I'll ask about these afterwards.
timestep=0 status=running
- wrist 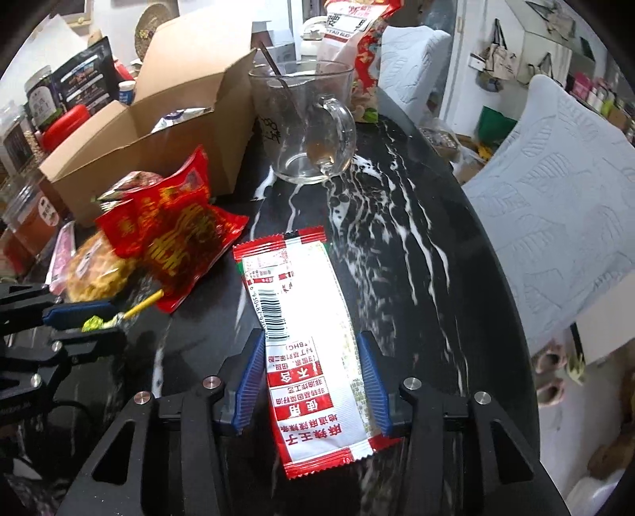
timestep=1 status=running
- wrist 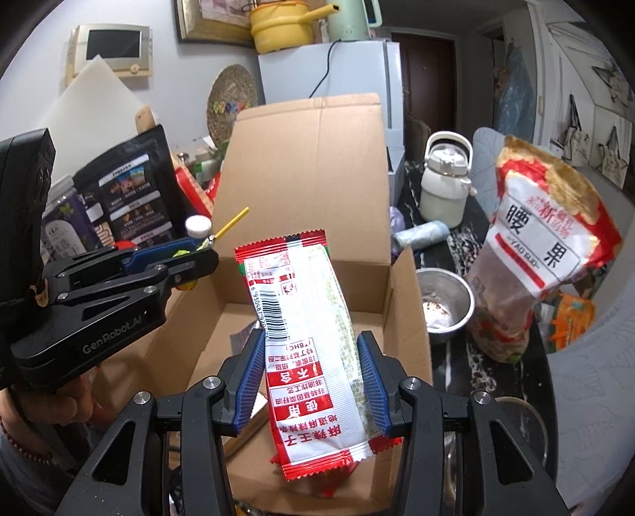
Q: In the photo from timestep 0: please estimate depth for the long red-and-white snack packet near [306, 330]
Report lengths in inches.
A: 4.7 inches
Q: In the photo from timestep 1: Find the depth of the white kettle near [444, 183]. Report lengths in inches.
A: 14.9 inches
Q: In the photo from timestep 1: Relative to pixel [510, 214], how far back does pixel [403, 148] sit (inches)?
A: 13.8 inches
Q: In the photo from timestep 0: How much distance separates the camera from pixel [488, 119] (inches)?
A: 50.5 inches
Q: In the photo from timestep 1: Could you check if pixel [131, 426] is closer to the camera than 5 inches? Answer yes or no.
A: yes
